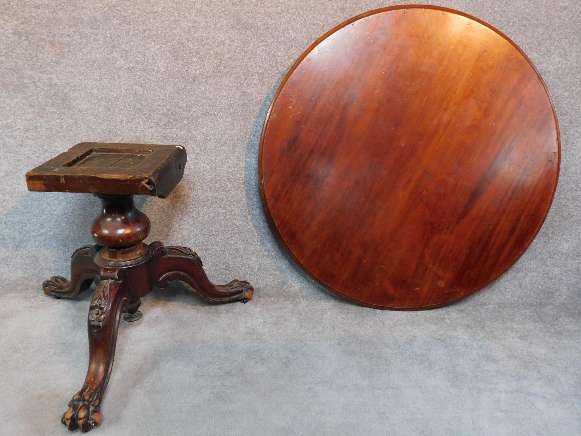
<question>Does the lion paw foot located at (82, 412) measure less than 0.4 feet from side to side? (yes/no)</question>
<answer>Yes</answer>
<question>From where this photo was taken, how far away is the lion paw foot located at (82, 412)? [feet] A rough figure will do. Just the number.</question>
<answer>5</answer>
